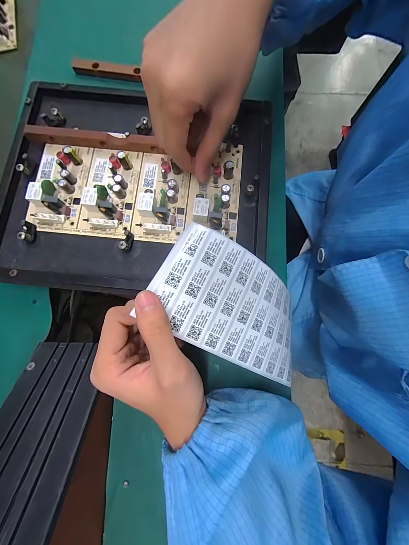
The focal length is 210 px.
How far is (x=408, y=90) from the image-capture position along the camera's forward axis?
7.43 inches

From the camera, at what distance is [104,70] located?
271mm

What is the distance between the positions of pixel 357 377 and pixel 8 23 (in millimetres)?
644

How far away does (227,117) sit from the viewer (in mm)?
178

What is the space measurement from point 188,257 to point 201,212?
59mm

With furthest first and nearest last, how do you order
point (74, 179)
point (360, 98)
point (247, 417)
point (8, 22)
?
point (360, 98) > point (8, 22) > point (74, 179) > point (247, 417)

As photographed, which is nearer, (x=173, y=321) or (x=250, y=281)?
(x=173, y=321)

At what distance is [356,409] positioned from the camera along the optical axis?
0.679ft

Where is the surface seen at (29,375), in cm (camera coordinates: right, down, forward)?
(-16.5, 9.6, 19.7)

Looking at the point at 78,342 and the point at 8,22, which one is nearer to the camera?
the point at 78,342

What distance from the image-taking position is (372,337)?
0.195 m

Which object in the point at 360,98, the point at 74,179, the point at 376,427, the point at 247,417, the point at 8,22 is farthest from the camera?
the point at 360,98

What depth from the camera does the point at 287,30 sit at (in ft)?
0.555

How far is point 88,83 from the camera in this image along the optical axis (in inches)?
11.02

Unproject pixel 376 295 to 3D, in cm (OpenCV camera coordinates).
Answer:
(15.4, 2.1, 18.8)

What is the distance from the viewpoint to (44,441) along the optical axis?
0.162m

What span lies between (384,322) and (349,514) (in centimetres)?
18.8

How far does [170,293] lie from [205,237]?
0.185ft

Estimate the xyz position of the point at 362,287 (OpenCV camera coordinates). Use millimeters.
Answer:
(149, 14, 198)

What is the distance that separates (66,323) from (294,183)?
44.9 cm

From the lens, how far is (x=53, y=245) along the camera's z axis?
21.8 cm

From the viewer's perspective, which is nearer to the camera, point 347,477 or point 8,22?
point 347,477

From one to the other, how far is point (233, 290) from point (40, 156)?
26.8 centimetres
